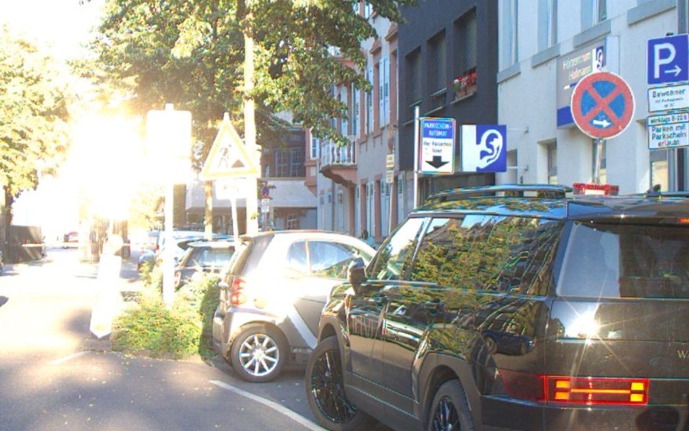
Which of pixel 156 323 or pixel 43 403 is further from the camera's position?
pixel 156 323

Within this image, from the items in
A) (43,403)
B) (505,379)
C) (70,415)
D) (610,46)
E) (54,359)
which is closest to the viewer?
(505,379)

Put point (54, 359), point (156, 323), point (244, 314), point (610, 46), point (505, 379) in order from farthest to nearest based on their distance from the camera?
point (610, 46), point (156, 323), point (54, 359), point (244, 314), point (505, 379)

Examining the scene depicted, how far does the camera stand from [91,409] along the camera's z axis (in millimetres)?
9934

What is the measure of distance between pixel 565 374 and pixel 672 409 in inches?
20.0

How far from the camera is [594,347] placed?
5.43 meters

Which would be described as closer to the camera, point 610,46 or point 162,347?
point 162,347

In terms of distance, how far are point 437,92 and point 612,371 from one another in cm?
2319

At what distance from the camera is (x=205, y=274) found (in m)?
19.7

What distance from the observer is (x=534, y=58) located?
69.9 feet

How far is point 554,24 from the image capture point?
821 inches

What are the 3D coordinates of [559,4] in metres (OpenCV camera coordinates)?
(3.72, -3.50, 20.81)

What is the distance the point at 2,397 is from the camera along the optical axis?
35.0 ft

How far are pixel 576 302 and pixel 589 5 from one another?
13982 millimetres

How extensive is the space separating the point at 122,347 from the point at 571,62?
27.2ft

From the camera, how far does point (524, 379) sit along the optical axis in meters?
5.76

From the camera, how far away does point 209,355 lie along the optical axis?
14.8 meters

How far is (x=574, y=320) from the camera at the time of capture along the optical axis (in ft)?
18.1

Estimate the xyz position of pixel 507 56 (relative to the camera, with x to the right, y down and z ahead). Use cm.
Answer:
(313, -293, 2301)

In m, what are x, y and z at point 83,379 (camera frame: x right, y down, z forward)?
(-2.78, 1.66, 12.31)

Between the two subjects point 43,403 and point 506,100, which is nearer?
point 43,403

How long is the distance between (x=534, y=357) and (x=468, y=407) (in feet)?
2.25

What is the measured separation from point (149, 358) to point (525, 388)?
980cm
